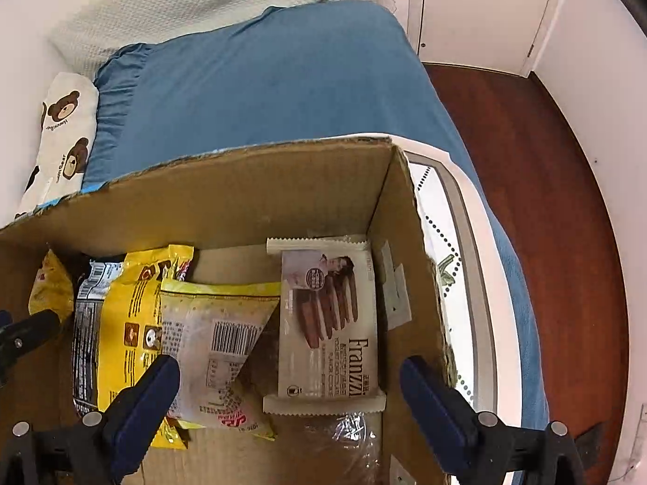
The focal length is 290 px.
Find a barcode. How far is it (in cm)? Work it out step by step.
Location: (232, 338)
Endpoints: (212, 335), (254, 341)
Size in pixels = sqrt((254 - 212)**2 + (341 - 335)**2) = 42 px
True size ~ 2.6 cm
Distance = focal length * true size / size in pixels = 290 * 2.6 / 42 = 18.0 cm
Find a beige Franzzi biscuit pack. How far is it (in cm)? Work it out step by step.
Location: (328, 296)
Endpoints: (324, 239), (324, 414)
Size in pixels = 414 - 239 = 175 px
True size ~ 10.7 cm
Distance = focal length * true size / size in pixels = 290 * 10.7 / 175 = 17.7 cm
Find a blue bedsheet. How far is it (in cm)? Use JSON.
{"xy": [333, 68], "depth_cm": 63.3}
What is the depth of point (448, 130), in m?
0.560
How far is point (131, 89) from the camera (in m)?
0.796
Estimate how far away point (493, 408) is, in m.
0.144
